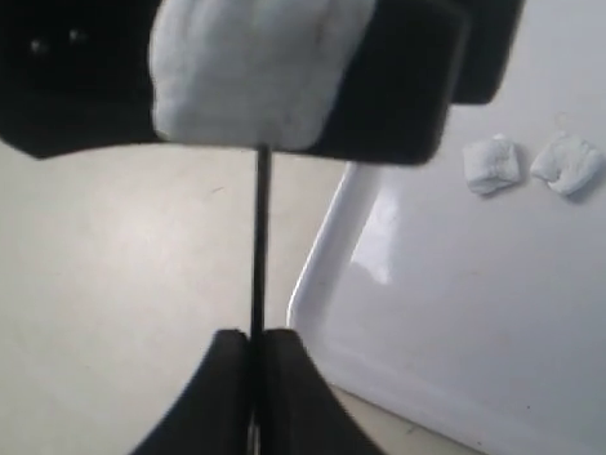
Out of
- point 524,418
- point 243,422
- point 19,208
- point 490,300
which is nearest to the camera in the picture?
point 243,422

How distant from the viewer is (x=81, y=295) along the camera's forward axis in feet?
1.315

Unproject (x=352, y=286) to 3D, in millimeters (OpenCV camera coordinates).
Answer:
(25, 30, 331)

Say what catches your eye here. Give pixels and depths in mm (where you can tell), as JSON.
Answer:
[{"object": "skewer", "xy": [262, 235]}, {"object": "tray", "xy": [520, 312], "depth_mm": 295}]

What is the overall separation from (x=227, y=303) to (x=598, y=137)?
206mm

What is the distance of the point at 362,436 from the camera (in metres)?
0.083

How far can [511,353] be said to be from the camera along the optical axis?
11.43 inches

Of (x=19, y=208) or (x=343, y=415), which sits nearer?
(x=343, y=415)

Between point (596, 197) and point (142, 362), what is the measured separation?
0.824ft

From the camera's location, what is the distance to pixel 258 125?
90 millimetres

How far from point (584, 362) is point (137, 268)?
0.249 meters

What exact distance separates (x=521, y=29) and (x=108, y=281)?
0.281m

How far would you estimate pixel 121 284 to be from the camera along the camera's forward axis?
1.285 ft

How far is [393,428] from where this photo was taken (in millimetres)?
299

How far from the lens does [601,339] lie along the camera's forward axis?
0.279 m

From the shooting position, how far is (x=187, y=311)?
1.199 feet

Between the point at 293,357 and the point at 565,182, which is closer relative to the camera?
the point at 293,357

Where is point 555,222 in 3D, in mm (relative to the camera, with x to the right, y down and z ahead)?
(115, -3, 303)
